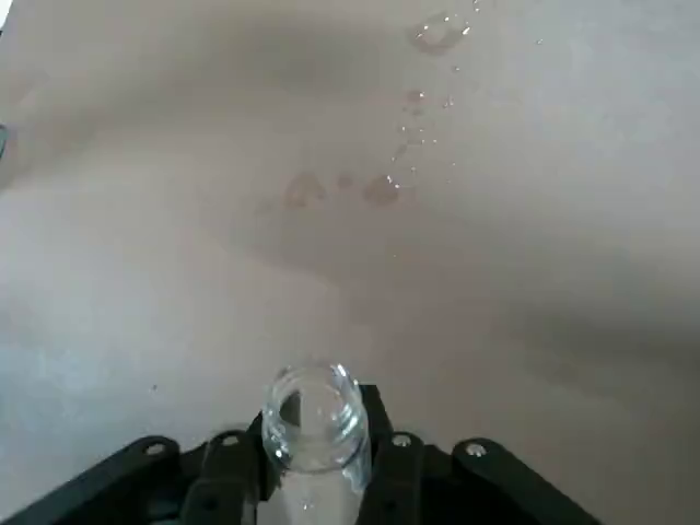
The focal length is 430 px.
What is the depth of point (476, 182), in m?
0.284
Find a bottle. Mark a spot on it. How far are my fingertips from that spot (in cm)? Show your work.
Where the fingertips would meet: pixel (329, 406), depth ≈ 15.6 cm
Bottle: pixel (314, 415), depth ≈ 11.8 cm
Forward = object depth - fingertip depth = 11.8 - 15.6 = -3.8 cm
Right of the fingertips ≈ -0.2 cm
Down from the fingertips ≈ -1.0 cm
Distance = √(forward² + right² + down²) = √((-3.8)² + (-0.2)² + (-1.0)²) = 3.9 cm
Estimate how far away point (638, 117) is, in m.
0.274
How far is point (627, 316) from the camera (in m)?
0.262
